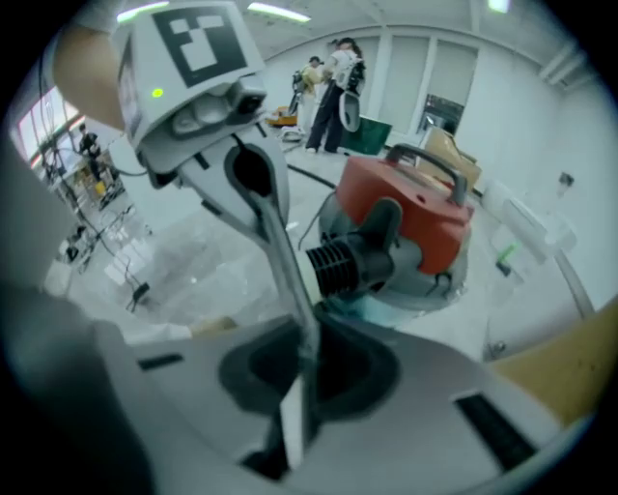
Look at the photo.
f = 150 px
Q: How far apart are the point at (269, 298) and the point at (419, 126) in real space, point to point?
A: 374.3 centimetres
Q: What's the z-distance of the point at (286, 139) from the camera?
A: 222.5 centimetres
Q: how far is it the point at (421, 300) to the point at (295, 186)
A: 107.9 centimetres
